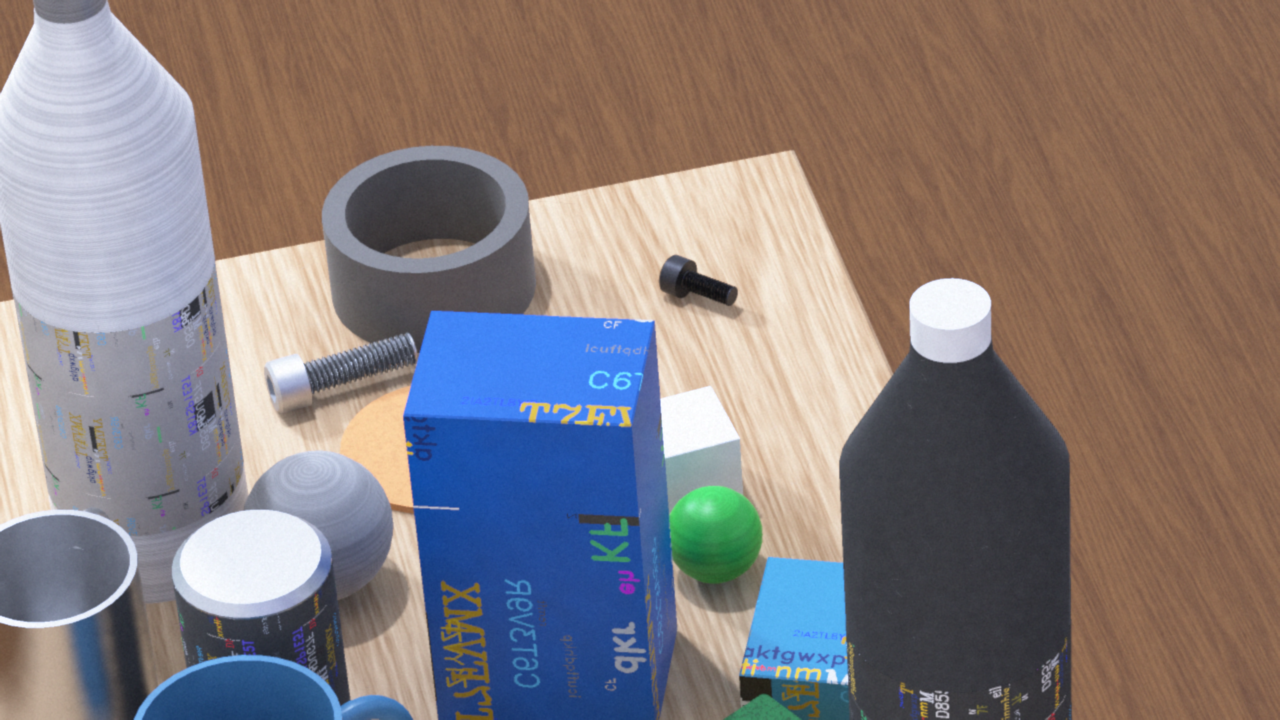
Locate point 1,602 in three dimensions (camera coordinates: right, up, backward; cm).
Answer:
(-26.9, -10.2, -211.6)

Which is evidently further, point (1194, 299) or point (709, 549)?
point (1194, 299)

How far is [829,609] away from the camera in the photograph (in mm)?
2153

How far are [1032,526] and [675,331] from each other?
491 mm

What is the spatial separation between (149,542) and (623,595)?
0.24 meters

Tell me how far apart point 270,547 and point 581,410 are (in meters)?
0.14

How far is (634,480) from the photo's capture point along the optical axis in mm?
2049

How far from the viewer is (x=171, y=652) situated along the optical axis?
2.20 meters

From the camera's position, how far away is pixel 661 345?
2345mm

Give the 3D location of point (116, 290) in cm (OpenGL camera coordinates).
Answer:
(-22.0, 2.9, -211.5)

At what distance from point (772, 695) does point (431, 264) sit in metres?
0.31

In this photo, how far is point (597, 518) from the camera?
206.5cm

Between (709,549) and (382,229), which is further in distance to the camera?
(382,229)

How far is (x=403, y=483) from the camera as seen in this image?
227.3cm

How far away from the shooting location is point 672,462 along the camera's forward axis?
222.5cm

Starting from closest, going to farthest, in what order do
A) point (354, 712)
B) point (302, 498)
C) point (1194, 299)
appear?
1. point (354, 712)
2. point (302, 498)
3. point (1194, 299)

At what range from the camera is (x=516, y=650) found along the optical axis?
6.953 feet
